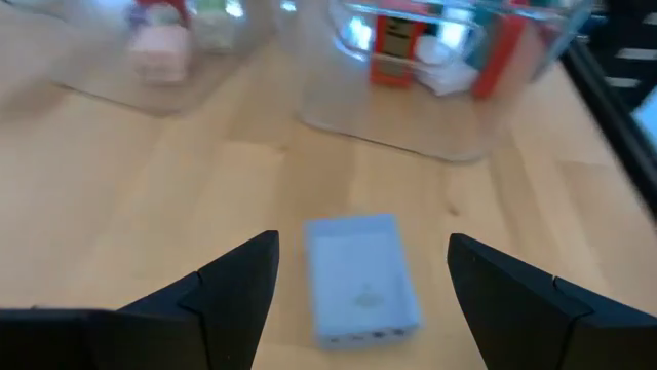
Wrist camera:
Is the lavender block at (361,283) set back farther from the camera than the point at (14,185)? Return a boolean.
False
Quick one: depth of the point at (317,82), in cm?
Looks like 29.1 cm.
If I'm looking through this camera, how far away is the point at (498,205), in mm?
Maybe 211 mm.
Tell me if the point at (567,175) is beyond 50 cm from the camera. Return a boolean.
False
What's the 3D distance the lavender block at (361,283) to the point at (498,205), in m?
About 0.116 m, straight-line.
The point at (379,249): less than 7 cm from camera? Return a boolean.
False
